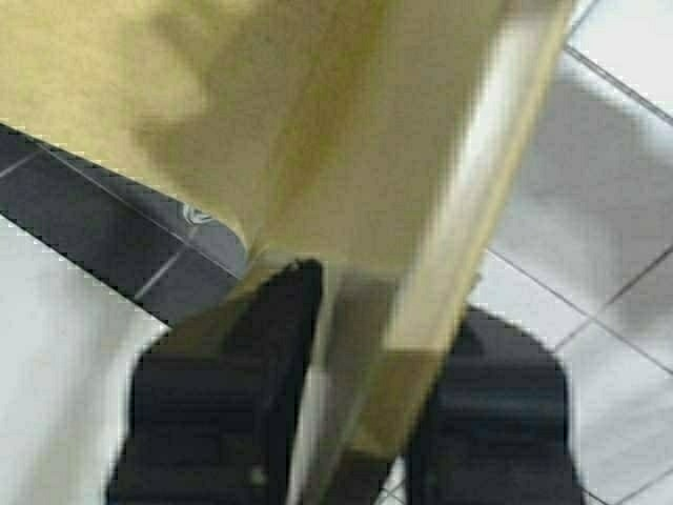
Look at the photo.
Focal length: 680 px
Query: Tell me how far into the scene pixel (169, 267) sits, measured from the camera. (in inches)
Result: 41.7 in
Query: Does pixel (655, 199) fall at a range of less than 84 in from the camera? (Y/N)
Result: Y
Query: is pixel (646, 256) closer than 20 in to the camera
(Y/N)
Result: N
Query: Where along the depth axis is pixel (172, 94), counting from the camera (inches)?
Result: 19.3 in
